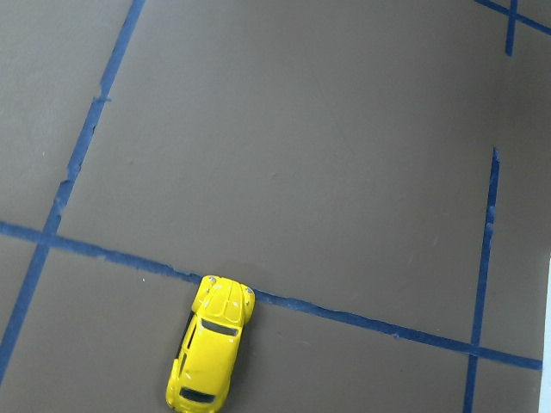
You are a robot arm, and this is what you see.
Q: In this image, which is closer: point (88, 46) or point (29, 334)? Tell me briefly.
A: Point (29, 334).
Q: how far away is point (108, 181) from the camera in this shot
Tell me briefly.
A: Close to 33.5 cm.
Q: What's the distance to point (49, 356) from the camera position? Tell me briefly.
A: Depth: 30.2 cm.
